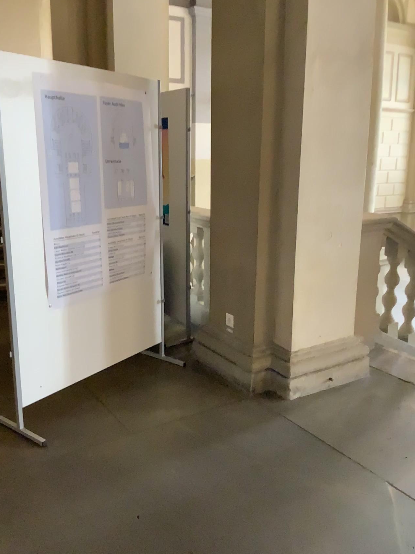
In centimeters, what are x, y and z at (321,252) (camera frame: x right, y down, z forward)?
(71, -16, 323)

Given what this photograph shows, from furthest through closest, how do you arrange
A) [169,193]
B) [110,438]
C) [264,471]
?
[169,193], [110,438], [264,471]

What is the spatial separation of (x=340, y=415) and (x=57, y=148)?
2165mm

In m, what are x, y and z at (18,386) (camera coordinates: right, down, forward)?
(-1.00, 0.58, 2.75)

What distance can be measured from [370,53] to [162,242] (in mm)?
2014

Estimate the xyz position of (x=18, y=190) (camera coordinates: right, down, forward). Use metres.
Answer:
(-0.96, -0.44, 2.62)

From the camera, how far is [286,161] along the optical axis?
121 inches

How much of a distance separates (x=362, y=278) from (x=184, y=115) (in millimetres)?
1790

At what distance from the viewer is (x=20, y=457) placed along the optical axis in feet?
8.43

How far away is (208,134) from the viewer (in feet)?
11.6

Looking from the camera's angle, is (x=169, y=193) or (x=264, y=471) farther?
(x=169, y=193)

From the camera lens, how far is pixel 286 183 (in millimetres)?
3097

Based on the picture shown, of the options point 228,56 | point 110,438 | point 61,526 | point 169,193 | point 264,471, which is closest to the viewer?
point 61,526

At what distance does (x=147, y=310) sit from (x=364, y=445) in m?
1.65

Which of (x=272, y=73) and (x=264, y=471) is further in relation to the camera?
(x=272, y=73)

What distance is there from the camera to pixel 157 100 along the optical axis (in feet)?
12.5

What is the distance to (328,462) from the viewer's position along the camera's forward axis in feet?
8.39

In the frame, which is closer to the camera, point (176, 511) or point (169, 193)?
point (176, 511)

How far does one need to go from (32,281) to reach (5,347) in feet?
4.96

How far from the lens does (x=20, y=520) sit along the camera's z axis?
2.14m

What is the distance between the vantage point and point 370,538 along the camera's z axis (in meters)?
2.06

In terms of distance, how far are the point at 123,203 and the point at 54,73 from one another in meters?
0.85

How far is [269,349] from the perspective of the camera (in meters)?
3.28
